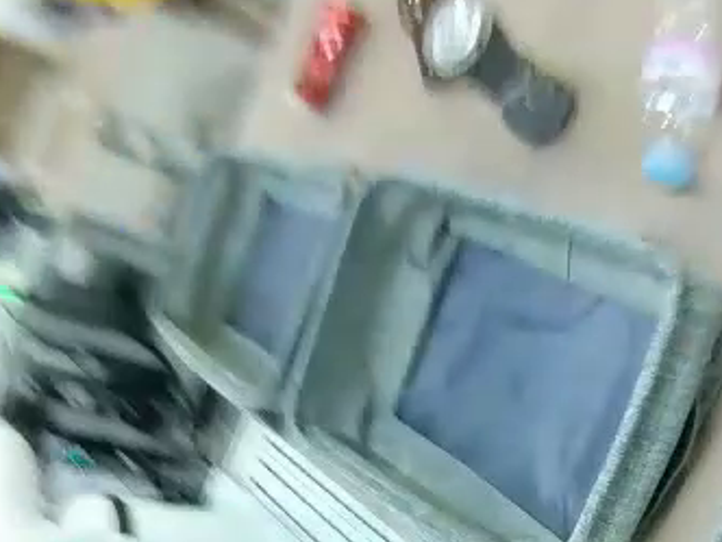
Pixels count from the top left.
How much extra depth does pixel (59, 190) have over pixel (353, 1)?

Pixel (59, 190) is farther by 1176 mm.

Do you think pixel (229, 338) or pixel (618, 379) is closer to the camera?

Pixel (618, 379).

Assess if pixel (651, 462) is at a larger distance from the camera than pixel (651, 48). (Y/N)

N

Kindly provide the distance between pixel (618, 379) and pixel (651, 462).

Straight line: 96 mm.

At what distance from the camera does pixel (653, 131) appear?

547 mm, roughly.

